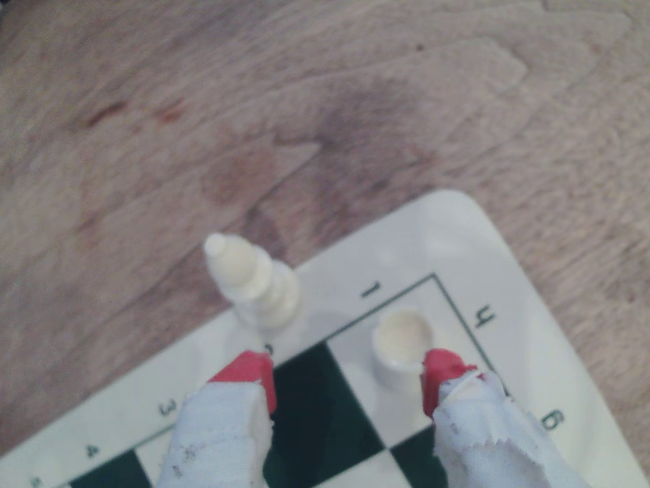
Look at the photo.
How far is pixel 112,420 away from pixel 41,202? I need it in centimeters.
10.2 centimeters
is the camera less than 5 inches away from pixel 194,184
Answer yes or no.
no
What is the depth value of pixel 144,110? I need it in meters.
0.213 meters
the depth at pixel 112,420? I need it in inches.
6.7 inches
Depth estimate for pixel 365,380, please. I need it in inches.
6.2 inches
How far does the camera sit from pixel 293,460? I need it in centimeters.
15.4 centimeters
